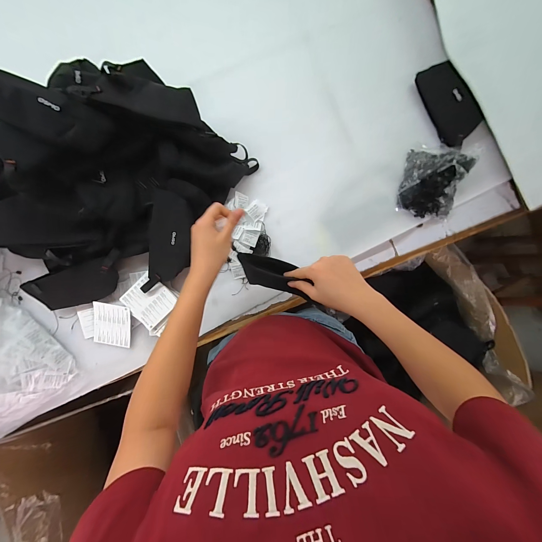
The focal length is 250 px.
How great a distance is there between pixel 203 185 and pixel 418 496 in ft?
1.838

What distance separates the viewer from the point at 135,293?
547 millimetres

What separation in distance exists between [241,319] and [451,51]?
2214 millimetres

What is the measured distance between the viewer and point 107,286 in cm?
53.7

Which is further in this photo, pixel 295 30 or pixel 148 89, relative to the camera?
pixel 295 30

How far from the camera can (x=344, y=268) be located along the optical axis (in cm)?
37.1

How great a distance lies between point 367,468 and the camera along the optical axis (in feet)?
0.592

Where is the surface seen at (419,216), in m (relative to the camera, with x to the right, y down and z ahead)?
(0.354, -0.129, 0.588)

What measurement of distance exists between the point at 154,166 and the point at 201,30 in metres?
0.534

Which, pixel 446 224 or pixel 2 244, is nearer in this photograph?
pixel 2 244

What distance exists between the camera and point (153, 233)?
515mm

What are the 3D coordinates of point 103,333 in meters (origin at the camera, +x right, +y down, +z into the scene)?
(-0.388, 0.143, 0.569)

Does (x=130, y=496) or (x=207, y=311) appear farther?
(x=207, y=311)

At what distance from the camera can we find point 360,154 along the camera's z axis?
0.627m

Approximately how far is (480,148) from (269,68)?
563mm

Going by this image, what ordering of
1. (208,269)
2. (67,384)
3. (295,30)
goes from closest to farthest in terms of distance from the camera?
1. (208,269)
2. (67,384)
3. (295,30)

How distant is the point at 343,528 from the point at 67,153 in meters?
0.597

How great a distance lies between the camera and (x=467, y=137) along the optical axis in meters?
0.569

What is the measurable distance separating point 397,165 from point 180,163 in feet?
1.662

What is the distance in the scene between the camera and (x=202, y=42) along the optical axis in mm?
724

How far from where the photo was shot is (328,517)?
0.165 meters

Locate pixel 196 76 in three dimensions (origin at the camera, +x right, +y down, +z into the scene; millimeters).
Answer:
(-221, -576, 729)

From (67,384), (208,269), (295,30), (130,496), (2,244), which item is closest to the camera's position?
(130,496)
